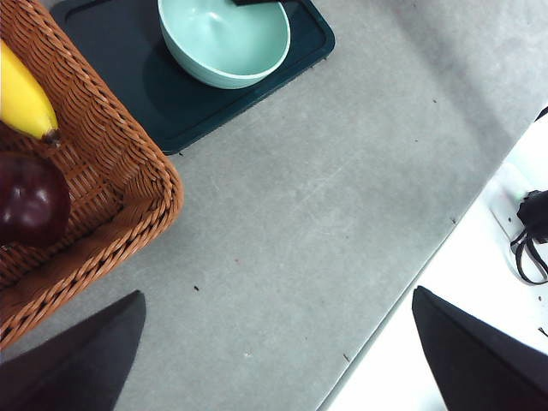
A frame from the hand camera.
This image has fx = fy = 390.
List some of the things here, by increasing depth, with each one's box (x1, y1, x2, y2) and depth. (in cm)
dark red apple: [0, 152, 70, 247]; 24.4 cm
yellow banana: [0, 40, 59, 146]; 27.2 cm
brown wicker basket: [0, 0, 183, 348]; 31.5 cm
dark tray: [51, 0, 335, 154]; 36.3 cm
mint green bowl: [158, 0, 290, 89]; 40.0 cm

